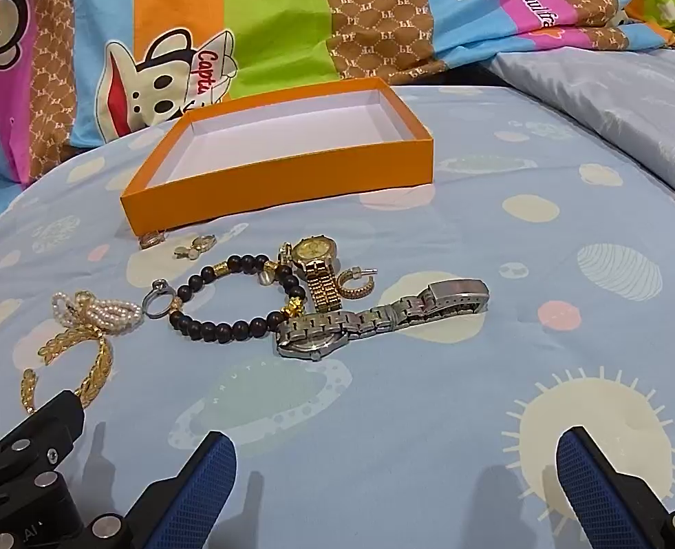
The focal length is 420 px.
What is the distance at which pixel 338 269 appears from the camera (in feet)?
0.700

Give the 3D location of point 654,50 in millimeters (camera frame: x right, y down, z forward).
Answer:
(579, -462, 570)

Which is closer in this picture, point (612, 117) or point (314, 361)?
point (314, 361)

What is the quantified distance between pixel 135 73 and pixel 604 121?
56.4cm

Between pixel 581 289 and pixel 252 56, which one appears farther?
pixel 252 56

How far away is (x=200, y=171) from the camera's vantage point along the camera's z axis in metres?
0.342

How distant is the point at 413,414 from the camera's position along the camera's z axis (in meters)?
0.143

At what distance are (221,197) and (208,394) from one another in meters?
0.141

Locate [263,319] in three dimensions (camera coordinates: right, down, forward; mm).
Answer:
(-33, 20, 187)

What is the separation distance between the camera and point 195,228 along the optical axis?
0.269 meters

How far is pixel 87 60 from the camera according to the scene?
0.496 meters

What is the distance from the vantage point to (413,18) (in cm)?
51.6

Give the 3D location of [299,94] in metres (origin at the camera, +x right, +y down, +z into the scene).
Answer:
(-0.044, -0.187, 0.416)

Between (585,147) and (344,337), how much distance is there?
0.287m

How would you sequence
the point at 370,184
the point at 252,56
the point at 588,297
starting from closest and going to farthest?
1. the point at 588,297
2. the point at 370,184
3. the point at 252,56

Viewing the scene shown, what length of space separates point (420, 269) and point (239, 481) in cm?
12.7

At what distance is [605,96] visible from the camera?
1.095ft

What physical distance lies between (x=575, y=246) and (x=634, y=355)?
3.08 inches

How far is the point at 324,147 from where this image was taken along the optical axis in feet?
1.137

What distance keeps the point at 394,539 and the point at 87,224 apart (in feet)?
1.080

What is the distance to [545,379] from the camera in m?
0.144

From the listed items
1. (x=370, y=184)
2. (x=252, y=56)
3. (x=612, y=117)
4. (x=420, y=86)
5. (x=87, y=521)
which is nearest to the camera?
(x=87, y=521)

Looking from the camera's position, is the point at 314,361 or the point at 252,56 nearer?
the point at 314,361
